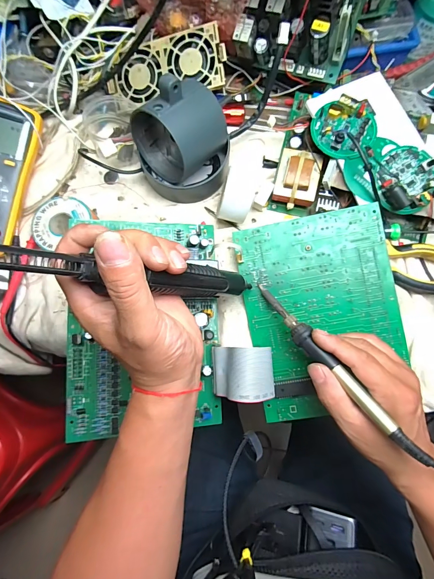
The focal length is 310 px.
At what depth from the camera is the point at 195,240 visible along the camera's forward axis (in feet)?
1.121

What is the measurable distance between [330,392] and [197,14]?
43.8 cm

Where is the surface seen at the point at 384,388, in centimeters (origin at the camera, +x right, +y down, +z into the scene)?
(14.0, 8.3, 25.9)

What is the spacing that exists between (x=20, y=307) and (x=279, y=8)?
0.437 m

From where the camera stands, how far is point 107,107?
0.393 m

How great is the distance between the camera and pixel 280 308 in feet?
1.069

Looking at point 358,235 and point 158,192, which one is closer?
point 358,235

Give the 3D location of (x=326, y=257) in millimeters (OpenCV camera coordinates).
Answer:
(120, -35, 340)

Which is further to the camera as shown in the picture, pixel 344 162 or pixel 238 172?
pixel 238 172

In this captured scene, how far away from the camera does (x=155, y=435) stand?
22.7 cm

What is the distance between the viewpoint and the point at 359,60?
0.382 metres

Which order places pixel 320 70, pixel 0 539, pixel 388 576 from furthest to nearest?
pixel 0 539
pixel 320 70
pixel 388 576

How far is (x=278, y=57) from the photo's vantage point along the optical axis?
0.335m

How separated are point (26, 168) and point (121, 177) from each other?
106 millimetres

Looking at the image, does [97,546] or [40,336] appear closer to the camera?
[97,546]

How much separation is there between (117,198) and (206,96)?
0.522ft

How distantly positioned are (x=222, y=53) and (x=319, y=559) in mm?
544

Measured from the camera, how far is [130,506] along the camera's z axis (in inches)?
8.93

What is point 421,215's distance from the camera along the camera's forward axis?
13.57 inches

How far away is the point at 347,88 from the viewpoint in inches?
14.14

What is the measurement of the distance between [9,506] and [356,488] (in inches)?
40.26

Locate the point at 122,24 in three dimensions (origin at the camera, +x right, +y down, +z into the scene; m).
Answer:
(-0.118, -0.331, 0.387)

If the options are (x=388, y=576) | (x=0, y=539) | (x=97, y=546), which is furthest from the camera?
(x=0, y=539)
